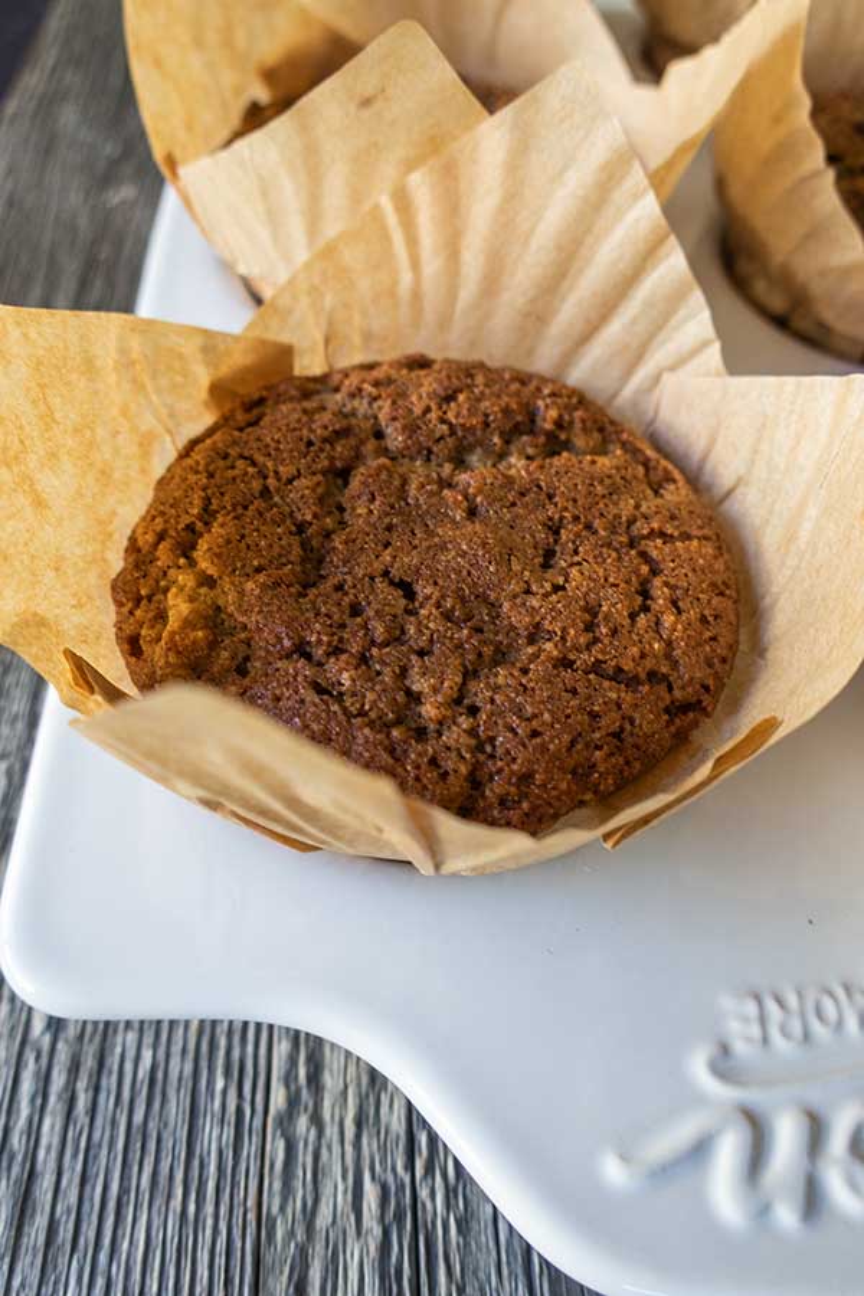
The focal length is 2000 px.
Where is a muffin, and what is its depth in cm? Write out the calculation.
Position in the image: (441, 585)
Edges: (143, 516), (735, 650)
Apparent size = √((735 - 143)² + (650 - 516)²) = 607 px
Physical size ≈ 6.9 cm
Distance from the camera = focal length × physical size / apparent size = 2000 × 6.9 / 607 = 22.7 cm
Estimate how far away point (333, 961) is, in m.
0.215
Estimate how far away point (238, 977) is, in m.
0.214
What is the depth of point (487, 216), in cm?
25.1
